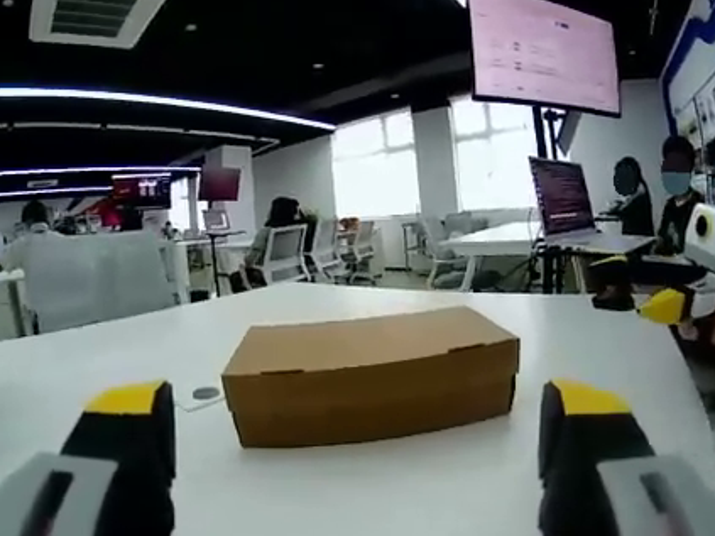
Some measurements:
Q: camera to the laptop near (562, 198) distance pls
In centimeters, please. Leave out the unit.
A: 93.8
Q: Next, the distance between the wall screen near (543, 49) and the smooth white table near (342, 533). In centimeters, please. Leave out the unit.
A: 116.5
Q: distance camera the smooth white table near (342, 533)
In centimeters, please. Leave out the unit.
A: 21.6
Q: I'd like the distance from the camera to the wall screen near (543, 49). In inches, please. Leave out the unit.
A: 31.6
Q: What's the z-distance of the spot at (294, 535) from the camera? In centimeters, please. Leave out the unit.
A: 21.3
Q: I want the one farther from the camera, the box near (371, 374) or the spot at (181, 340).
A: spot at (181, 340)
